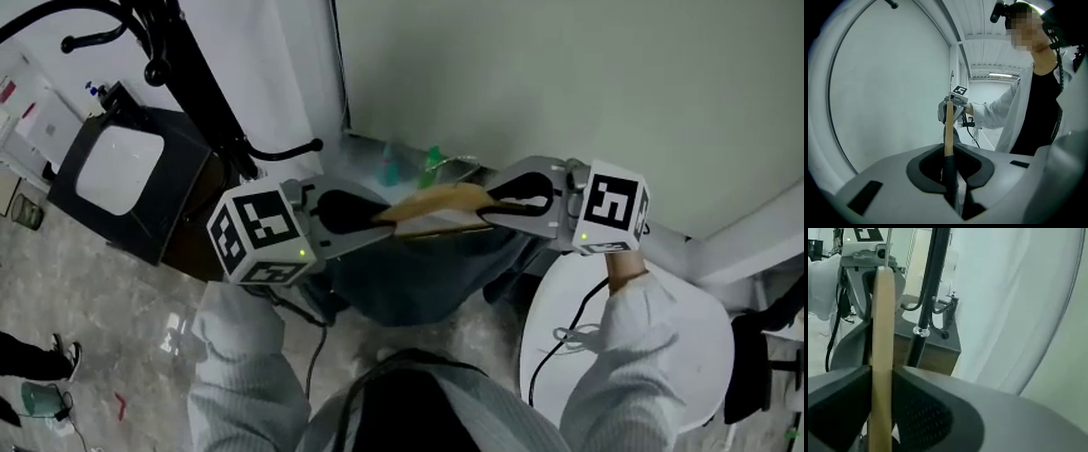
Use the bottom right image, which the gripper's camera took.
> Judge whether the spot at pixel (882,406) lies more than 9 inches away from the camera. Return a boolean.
false
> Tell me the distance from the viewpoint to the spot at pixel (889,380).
roughly 4.2 inches
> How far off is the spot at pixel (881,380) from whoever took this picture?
roughly 4.1 inches
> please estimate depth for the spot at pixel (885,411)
roughly 4.3 inches
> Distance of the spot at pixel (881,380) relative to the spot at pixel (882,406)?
roughly 0.8 inches
